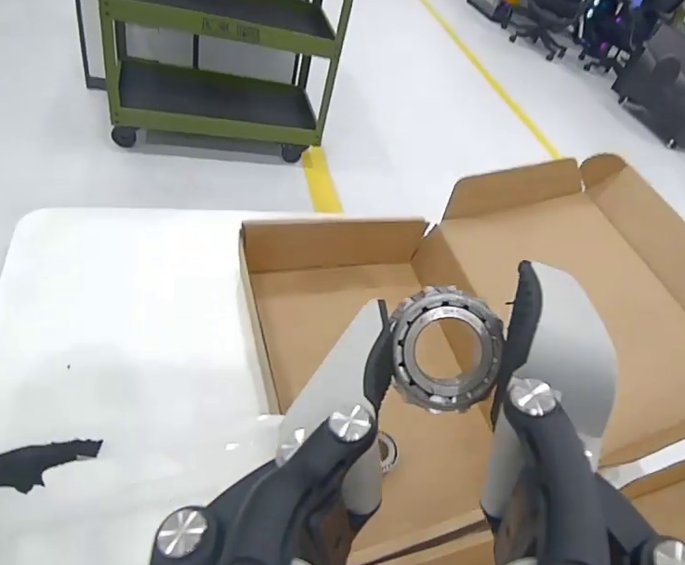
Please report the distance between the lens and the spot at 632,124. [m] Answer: About 2.70 m
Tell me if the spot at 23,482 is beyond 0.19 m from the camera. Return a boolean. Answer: True
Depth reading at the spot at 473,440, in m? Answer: About 0.40 m
